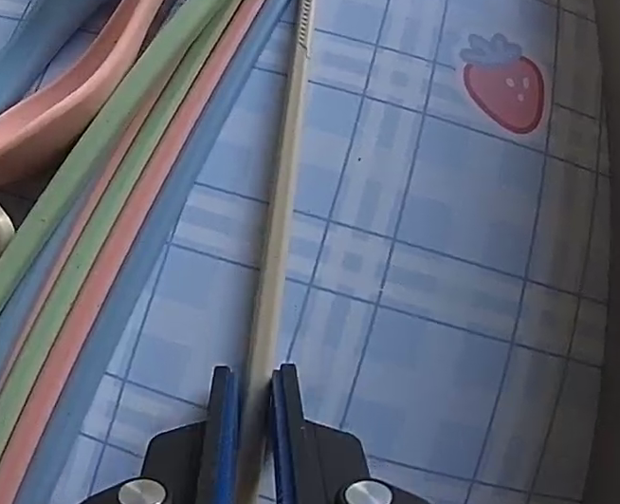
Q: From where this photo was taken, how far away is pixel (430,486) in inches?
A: 5.1 inches
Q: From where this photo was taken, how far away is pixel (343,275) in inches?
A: 5.5 inches
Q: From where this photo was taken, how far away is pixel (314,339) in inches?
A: 5.3 inches
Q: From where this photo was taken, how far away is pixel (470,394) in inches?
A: 5.3 inches
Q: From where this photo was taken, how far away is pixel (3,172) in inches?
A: 4.7 inches
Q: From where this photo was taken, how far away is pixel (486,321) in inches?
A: 5.4 inches
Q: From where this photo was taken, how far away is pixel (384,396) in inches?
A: 5.3 inches
